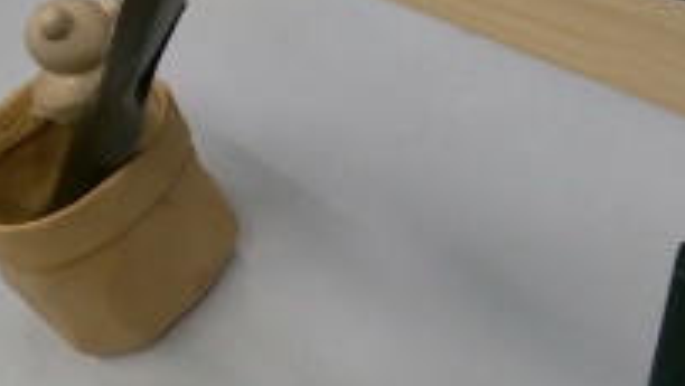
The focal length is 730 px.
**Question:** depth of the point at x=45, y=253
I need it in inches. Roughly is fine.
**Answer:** approximately 8 in

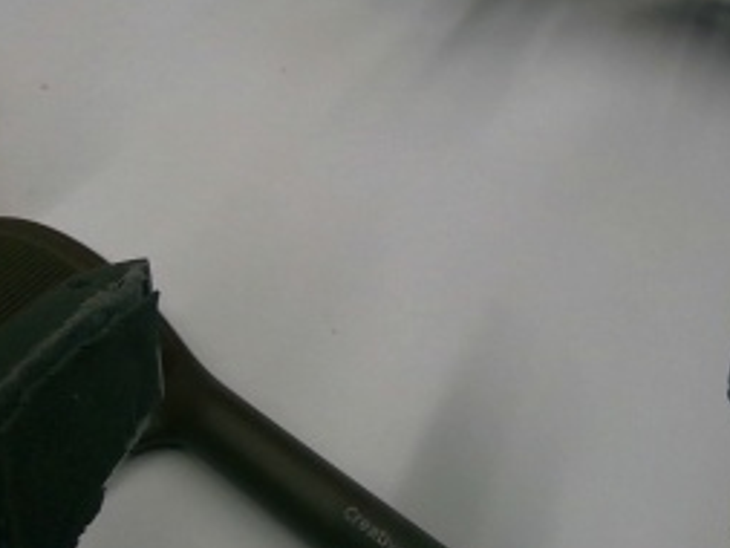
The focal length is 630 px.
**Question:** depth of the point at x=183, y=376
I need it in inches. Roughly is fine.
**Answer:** approximately 7 in

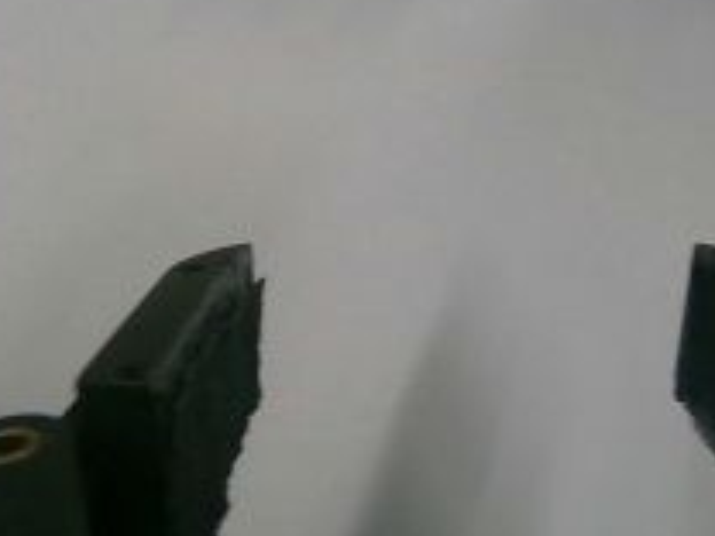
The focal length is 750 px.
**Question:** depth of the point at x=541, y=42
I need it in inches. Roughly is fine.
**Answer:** approximately 9 in

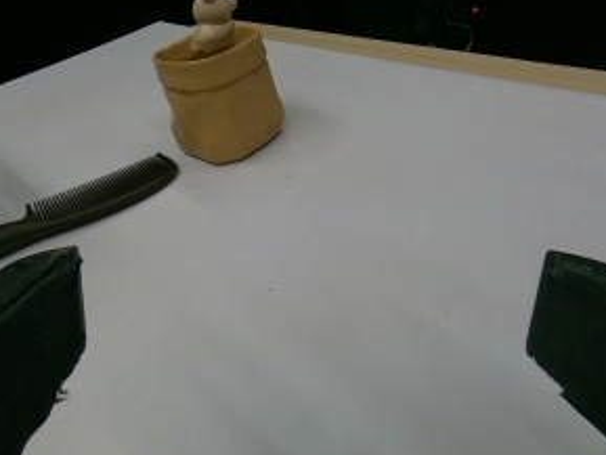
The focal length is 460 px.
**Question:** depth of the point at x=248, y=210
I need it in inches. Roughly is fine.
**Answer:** approximately 11 in

